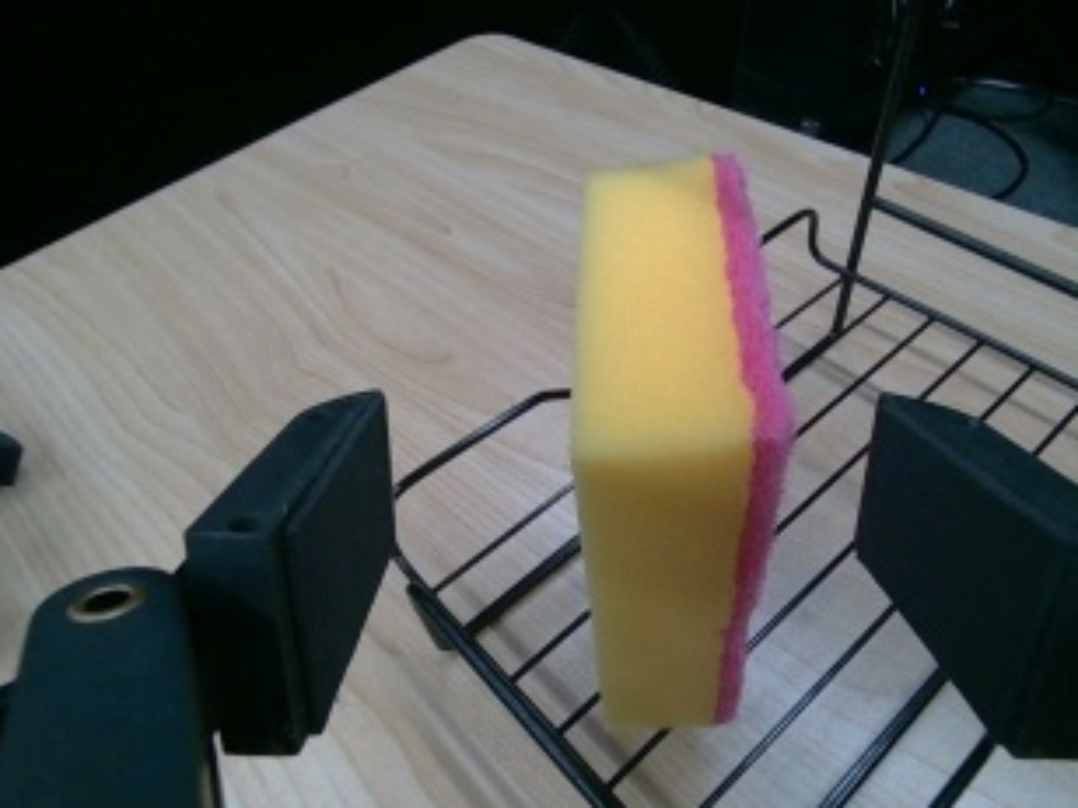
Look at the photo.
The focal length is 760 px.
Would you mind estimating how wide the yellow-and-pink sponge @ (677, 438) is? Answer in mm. 28 mm
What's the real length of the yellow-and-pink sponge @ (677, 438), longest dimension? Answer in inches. 4.6 in
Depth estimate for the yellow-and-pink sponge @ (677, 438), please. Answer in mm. 98 mm
